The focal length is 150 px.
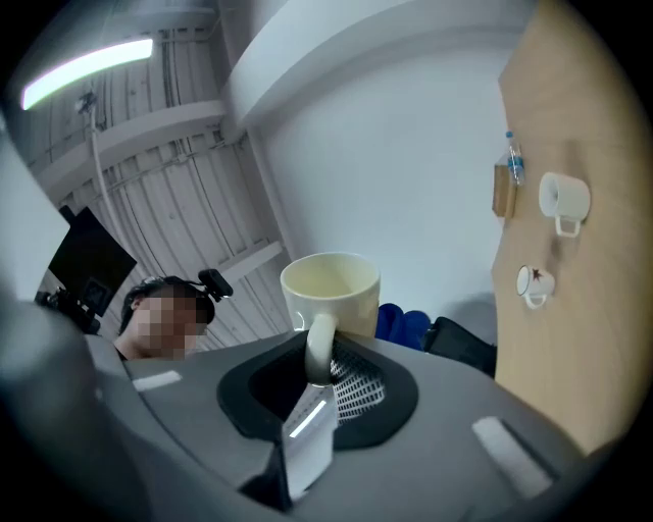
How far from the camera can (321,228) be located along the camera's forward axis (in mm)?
1383

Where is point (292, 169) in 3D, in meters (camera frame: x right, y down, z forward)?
(-0.288, -0.759, 1.220)

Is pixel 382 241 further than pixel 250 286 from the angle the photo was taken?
No

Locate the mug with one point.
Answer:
(333, 297)

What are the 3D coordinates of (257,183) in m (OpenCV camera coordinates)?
(-0.723, -0.788, 1.474)

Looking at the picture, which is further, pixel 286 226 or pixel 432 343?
pixel 286 226

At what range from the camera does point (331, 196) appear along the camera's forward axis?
113.8 centimetres

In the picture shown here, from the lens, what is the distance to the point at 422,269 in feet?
3.18

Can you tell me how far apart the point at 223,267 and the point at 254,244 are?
1.621ft

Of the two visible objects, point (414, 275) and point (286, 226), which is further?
point (286, 226)

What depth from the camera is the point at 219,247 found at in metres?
1.55

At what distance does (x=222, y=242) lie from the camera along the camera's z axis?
156.4cm

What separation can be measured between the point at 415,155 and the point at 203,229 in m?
1.94

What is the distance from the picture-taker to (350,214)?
44.03 inches

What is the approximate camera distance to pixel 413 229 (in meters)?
0.88

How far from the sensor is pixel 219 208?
147.1 centimetres

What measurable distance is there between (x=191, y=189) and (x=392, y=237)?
6.320ft

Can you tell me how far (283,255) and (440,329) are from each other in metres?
1.75
